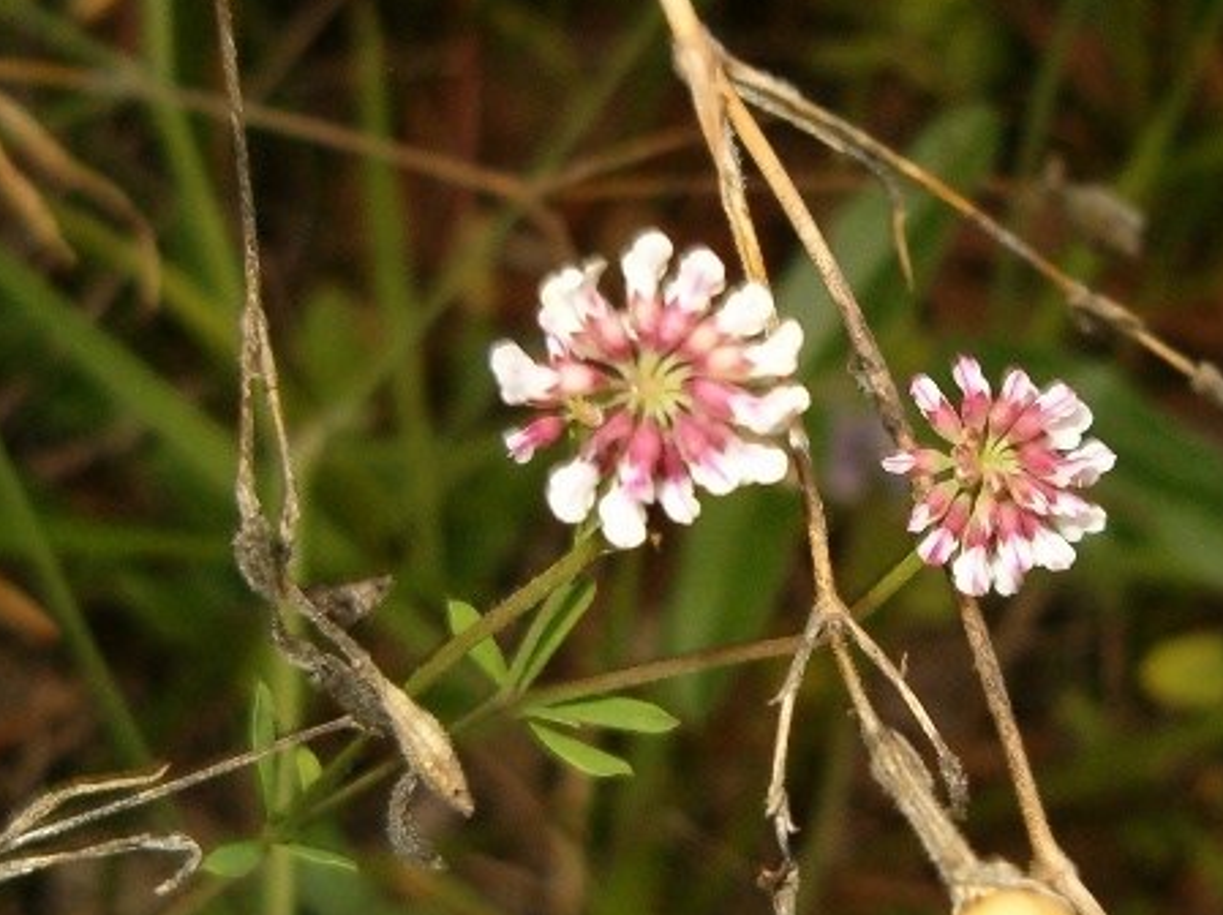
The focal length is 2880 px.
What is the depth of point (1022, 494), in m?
0.146
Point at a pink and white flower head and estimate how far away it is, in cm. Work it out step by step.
Position in the image: (655, 388)
Opposite edges: (507, 450), (799, 325)
Apparent size = √((799 - 507)² + (450 - 325)²) = 318 px
Physical size ≈ 1.5 cm
Distance from the camera = focal length × physical size / apparent size = 2880 × 1.5 / 318 = 13.6 cm
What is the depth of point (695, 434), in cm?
14.0
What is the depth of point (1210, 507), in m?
0.210
